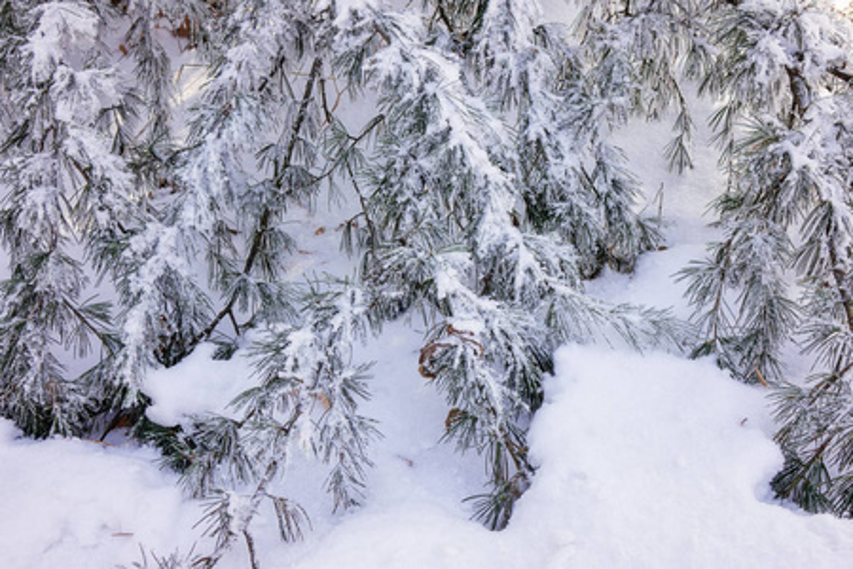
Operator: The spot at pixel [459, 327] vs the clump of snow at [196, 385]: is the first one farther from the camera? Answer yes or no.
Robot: no
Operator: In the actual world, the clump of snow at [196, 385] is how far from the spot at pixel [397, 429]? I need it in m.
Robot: Approximately 0.362 meters.
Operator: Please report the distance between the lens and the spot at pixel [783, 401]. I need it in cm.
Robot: About 125.6 centimeters.
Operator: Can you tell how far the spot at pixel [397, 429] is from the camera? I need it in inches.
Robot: Maybe 56.1 inches.
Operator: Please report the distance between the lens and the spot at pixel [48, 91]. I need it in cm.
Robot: Estimated at 128.0 centimeters.
